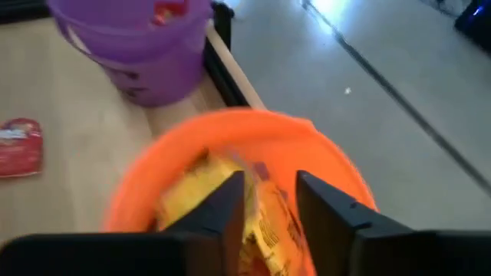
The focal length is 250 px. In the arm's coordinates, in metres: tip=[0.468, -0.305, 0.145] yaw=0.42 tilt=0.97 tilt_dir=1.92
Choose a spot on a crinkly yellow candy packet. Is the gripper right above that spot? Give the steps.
Crinkly yellow candy packet: pixel (265, 225)
Where the gripper would land: (259, 218)
Offset right in the image ≈ 0.004 m
Offset up in the image ≈ -0.004 m
Image right, in the arm's axes = (cos(yaw), sin(yaw)) = (cos(0.42), sin(0.42)) = (0.913, 0.408)
Image up, in the arm's axes = (-sin(yaw), cos(yaw)) = (-0.408, 0.913)
Move = offset right · image right + offset up · image up = 0.004 · (0.913, 0.408) + (-0.004) · (-0.408, 0.913) = (0.005, -0.002) m
New position = tip + move = (0.468, -0.305) + (0.005, -0.002) = (0.473, -0.307) m
Length of the move = √(0.005² + (-0.002)²) = 0.005 m
Lined up (within 0.02 m)? 0.005 < 0.02, so yes
